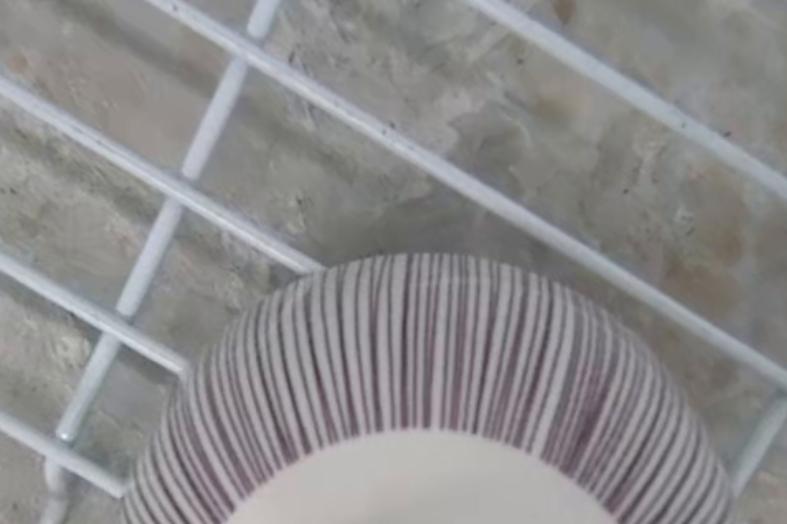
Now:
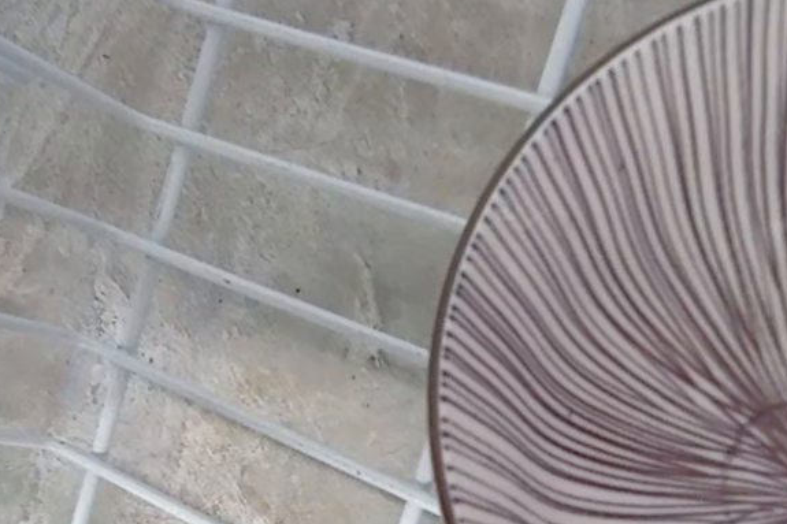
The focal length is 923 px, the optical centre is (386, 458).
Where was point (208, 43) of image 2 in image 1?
out of view
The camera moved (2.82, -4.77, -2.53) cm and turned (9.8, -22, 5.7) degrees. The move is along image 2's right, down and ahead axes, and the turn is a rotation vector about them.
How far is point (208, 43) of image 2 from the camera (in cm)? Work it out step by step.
Match in image 1: out of view, so can't triangulate
Depth ≈ 23.6 cm
